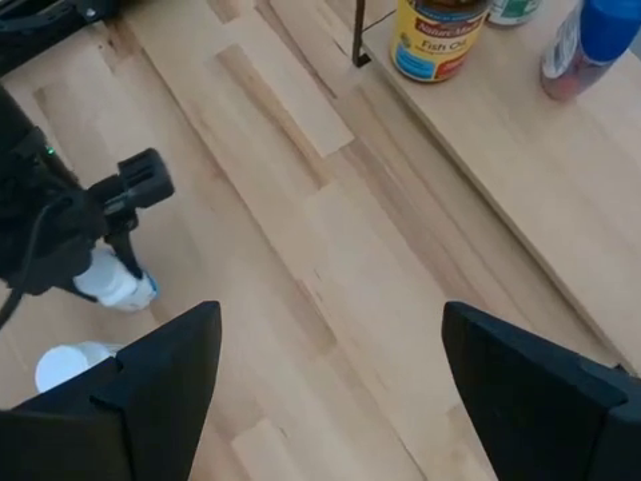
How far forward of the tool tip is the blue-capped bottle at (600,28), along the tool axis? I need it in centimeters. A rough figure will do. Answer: 27cm
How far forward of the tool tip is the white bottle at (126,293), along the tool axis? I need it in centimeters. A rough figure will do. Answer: 24cm
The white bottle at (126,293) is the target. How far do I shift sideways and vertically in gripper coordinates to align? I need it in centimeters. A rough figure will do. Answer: left: 16cm, down: 12cm
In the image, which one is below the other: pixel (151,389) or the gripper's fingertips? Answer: pixel (151,389)
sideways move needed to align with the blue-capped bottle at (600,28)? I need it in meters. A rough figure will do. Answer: right: 0.22m
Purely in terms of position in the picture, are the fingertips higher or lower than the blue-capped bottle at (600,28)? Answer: lower
